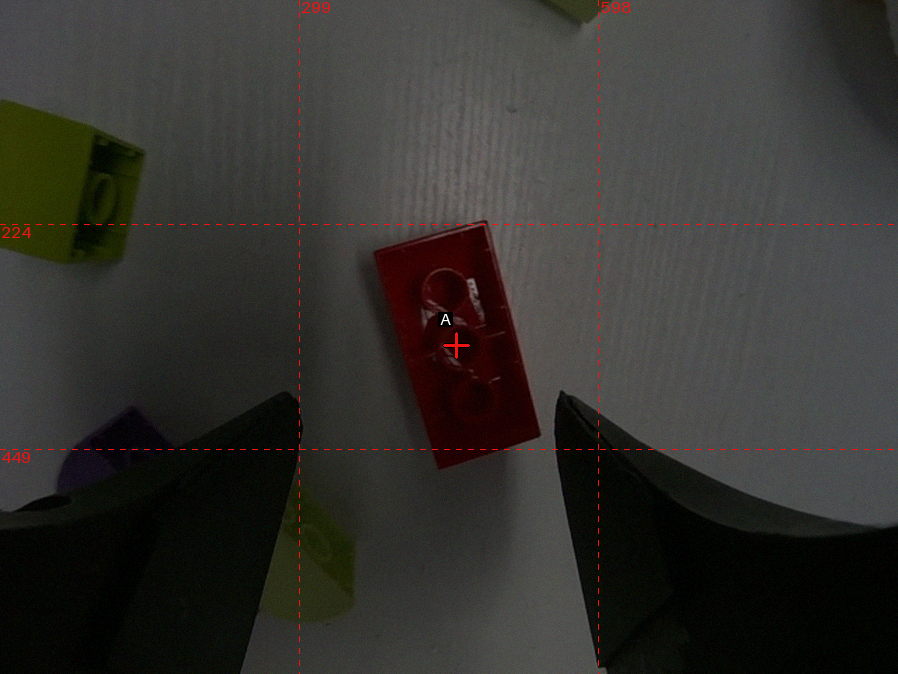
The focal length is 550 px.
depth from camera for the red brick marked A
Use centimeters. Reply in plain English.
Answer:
It's roughly 15.4 cm from the lens.
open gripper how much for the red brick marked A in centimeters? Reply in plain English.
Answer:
Just about 3.2 cm.
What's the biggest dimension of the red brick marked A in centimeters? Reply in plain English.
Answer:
It's 6.4 cm long.
